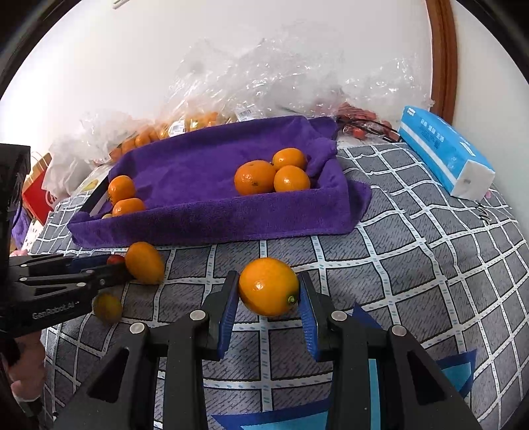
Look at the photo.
- which direction does the checked grey cloth at (430, 265) need to be dragged to reach the orange citrus fruit at (268, 287), right or left?
1) right
2) left
- 2
- Does the orange citrus fruit at (268, 287) measure wider than 0.61 inches?
1) No
2) Yes
- 2
